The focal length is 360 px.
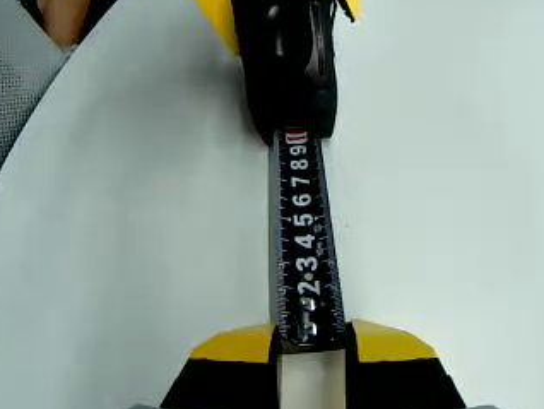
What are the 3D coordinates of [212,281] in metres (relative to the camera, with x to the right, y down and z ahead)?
(-0.025, 0.032, 0.149)

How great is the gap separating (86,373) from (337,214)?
0.132 metres

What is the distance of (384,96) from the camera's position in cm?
19.8

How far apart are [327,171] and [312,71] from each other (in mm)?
48

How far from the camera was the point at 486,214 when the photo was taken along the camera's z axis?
5.70 inches

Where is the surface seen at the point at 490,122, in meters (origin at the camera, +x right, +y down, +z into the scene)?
(0.123, -0.043, 0.175)

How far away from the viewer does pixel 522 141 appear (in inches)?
6.45

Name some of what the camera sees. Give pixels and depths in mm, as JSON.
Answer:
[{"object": "black tape measure case", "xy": [289, 47], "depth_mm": 150}]

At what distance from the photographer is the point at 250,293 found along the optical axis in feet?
0.470

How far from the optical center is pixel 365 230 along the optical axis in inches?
5.97

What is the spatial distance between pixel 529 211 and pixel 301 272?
11.2cm

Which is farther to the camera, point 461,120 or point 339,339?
point 461,120

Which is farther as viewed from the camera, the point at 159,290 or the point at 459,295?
the point at 159,290

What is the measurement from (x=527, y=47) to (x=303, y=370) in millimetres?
276

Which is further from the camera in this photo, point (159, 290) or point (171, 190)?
point (171, 190)

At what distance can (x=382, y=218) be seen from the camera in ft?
0.504

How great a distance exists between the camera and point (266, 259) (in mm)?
151

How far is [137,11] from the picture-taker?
33.3 centimetres
